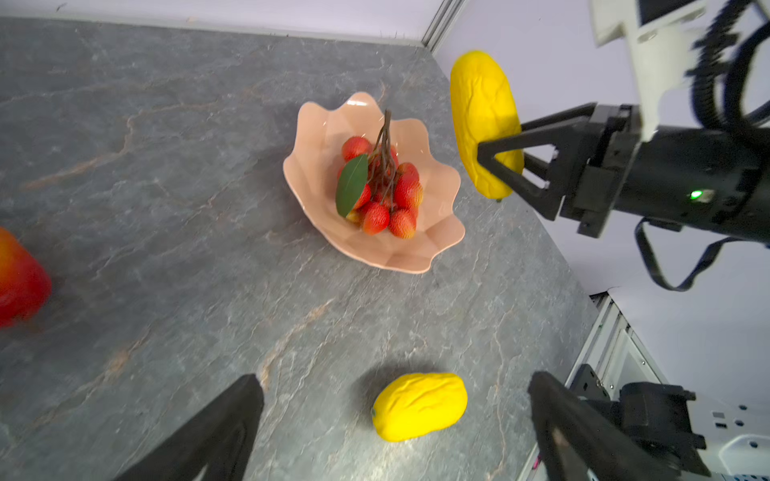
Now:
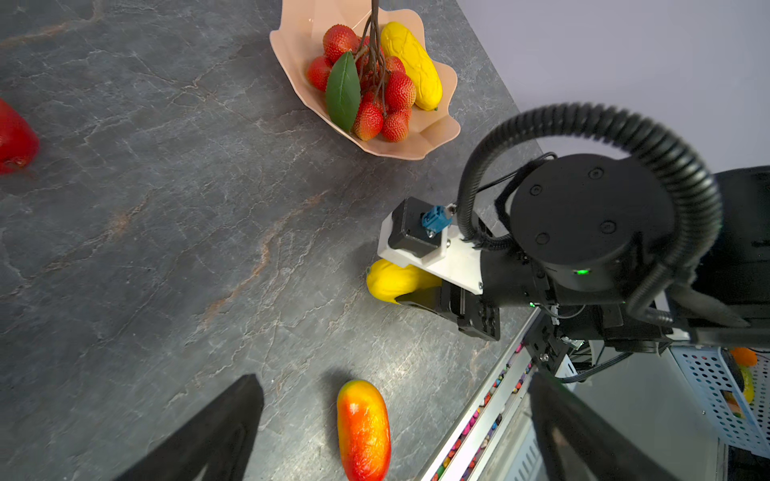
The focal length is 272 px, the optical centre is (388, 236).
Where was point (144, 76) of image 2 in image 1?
[162, 201]
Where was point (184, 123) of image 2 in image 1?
[195, 244]
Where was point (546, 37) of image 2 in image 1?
hidden
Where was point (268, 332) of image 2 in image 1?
[262, 477]
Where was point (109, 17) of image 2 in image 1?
[137, 148]
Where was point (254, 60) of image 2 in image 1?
[267, 172]
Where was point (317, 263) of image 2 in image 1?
[318, 384]
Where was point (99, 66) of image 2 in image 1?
[121, 196]
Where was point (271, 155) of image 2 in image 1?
[277, 268]
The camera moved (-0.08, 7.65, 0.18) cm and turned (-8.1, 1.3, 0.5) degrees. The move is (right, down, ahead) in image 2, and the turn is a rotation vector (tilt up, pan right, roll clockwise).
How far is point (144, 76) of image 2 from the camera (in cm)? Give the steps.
In image 1: (162, 201)
Lens distortion: small, but non-square pixels can throw off triangulation
Depth ≈ 26.6 cm
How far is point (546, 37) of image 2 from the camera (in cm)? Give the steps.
In image 1: hidden, so can't triangulate
Depth ≈ 54.0 cm
